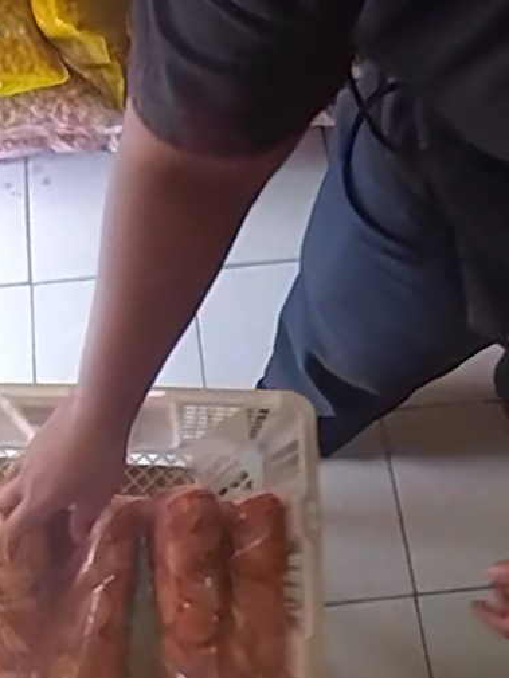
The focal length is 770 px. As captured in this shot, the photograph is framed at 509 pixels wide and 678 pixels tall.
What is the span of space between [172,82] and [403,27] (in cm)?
12.8

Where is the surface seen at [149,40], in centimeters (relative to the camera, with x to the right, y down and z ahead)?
(-5.2, -14.6, 36.2)

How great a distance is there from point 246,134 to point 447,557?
42.60 inches

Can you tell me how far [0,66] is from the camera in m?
1.009

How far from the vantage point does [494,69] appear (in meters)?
0.288

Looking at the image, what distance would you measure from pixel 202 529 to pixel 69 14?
65.8 centimetres

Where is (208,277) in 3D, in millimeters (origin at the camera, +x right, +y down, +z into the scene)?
(-33, -43, 526)

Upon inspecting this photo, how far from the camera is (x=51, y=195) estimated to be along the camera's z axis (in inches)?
56.08

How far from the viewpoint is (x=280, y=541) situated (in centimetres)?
76.1

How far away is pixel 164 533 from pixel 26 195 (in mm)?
882

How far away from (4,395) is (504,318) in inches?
17.64

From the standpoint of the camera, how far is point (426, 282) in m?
0.627

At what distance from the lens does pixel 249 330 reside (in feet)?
4.099

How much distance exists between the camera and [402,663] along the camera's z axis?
1242 millimetres

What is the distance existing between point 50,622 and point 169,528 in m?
0.149

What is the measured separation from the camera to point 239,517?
763 millimetres

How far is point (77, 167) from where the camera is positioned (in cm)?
144.7

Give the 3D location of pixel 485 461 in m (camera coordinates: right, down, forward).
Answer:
(0.379, 0.200, 1.369)
